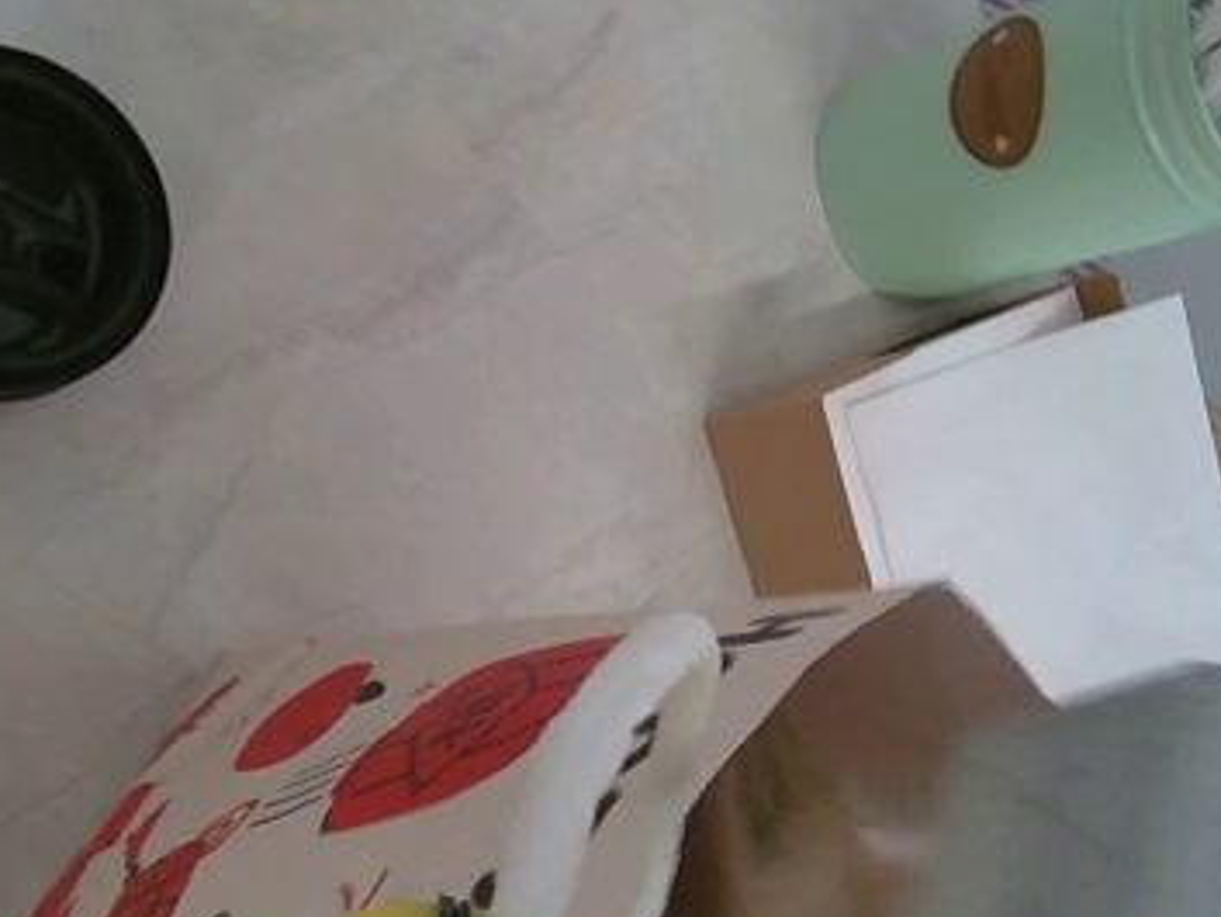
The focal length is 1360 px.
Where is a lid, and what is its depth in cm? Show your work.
Pixel: (22, 219)
Endpoints: (16, 50), (32, 395)
Size in pixels = √((32 − 16)² + (395 − 50)²) = 345 px
Physical size ≈ 8.9 cm
Distance = focal length × physical size ÷ size in pixels = 1360 × 8.9 ÷ 345 = 35.1 cm
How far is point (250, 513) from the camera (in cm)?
40.8
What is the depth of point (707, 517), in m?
0.510
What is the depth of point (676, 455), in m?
0.506
